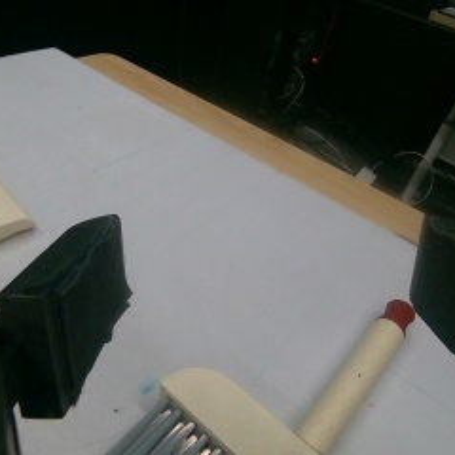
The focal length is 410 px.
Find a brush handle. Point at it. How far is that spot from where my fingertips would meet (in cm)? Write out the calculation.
Where the fingertips would meet: at (268, 258), depth ≈ 11.2 cm
Brush handle: at (332, 412), depth ≈ 23.3 cm
Forward = object depth − fingertip depth = 23.3 − 11.2 = 12.1 cm
Right of the fingertips ≈ 4.6 cm
Down from the fingertips ≈ 9.6 cm
Straight-line distance = √(forward² + right² + down²) = √(12.1² + 4.6² + 9.6²) = 16.1 cm
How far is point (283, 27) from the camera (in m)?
1.651
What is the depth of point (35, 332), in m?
0.067
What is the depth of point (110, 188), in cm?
37.6
